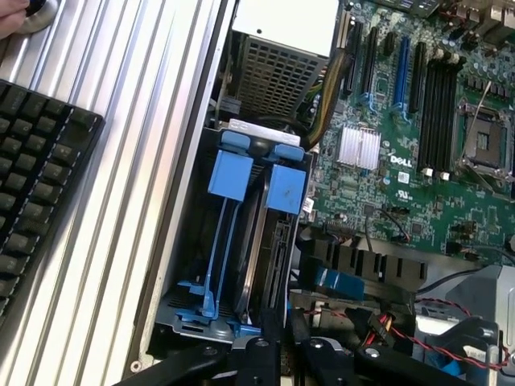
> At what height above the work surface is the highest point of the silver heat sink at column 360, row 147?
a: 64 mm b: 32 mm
b
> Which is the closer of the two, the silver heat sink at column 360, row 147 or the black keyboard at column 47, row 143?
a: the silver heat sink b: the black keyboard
b
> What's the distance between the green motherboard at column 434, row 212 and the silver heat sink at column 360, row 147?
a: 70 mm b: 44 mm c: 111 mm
c
